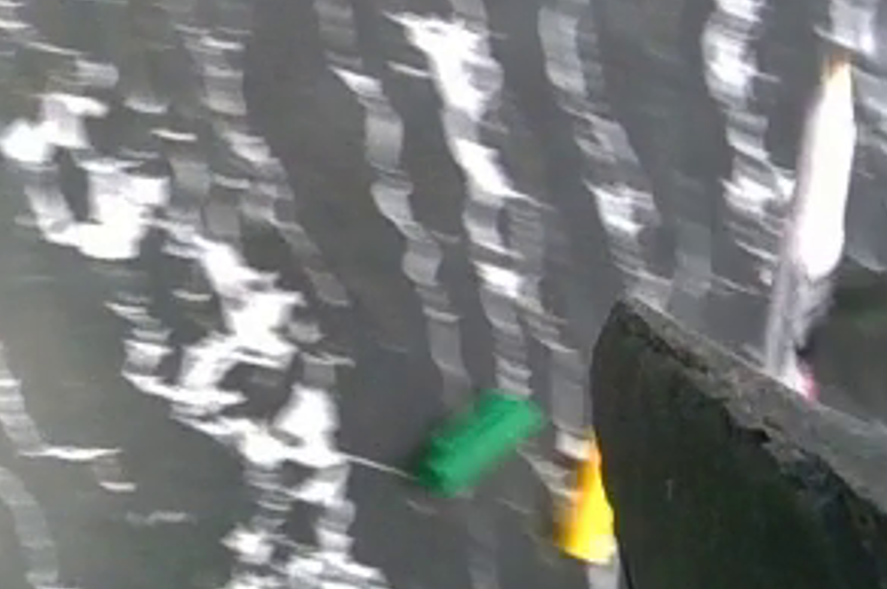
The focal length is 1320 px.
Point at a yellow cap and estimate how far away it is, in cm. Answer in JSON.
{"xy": [575, 541], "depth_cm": 42.3}
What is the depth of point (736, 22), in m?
0.49
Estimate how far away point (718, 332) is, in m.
0.48
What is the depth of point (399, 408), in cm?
37.0
